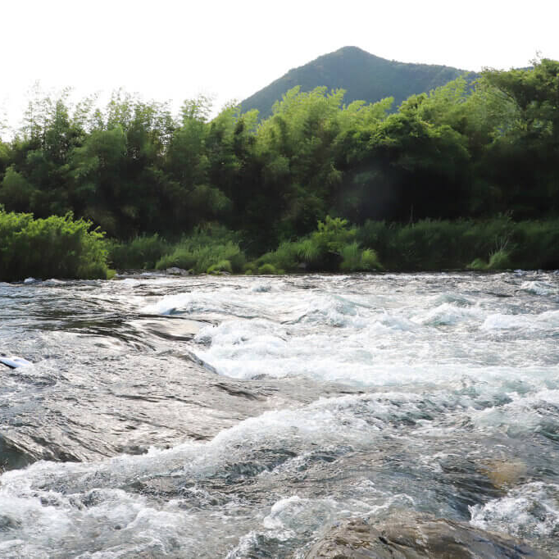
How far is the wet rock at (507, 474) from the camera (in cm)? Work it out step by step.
Opposite edges: (481, 469), (527, 471)
Actual size ≈ 28.5 cm
Size in pixels = √((527 − 481)² + (471 − 469)²) = 46 px
Focal length ≈ 580 px
Distance = focal length × actual size / size in pixels = 580 × 28.5 / 46 = 359.3 cm
